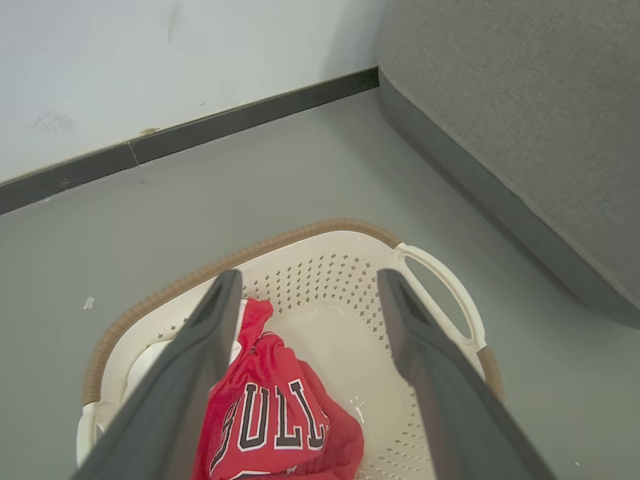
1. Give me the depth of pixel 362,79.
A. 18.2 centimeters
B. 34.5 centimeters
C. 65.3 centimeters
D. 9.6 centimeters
C
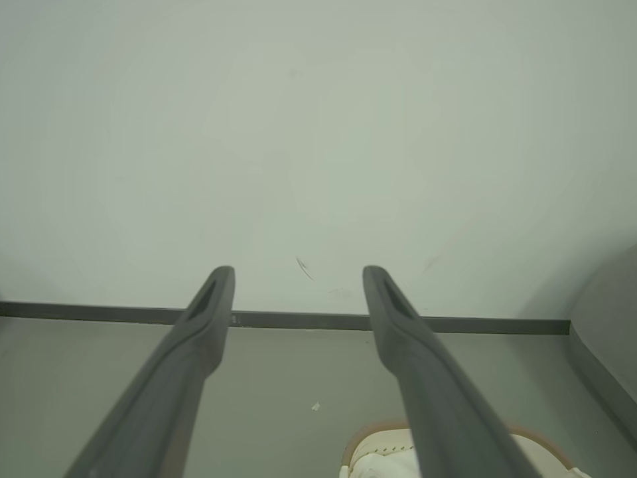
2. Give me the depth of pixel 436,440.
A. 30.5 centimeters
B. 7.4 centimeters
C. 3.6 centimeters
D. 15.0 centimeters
B
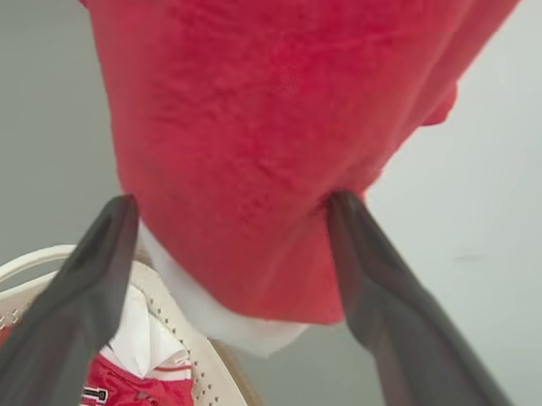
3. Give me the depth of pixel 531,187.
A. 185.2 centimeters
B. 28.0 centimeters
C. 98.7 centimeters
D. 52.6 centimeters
D
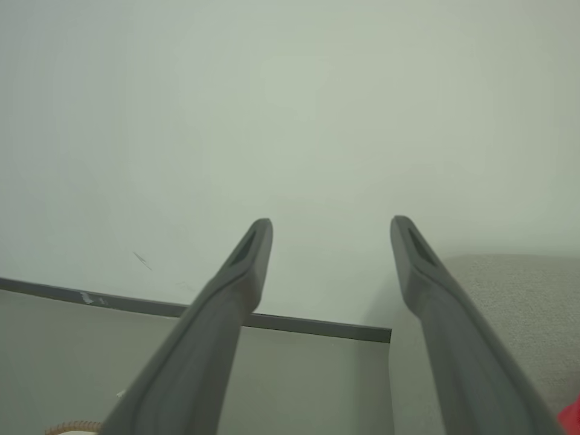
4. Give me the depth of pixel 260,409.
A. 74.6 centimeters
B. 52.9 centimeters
B
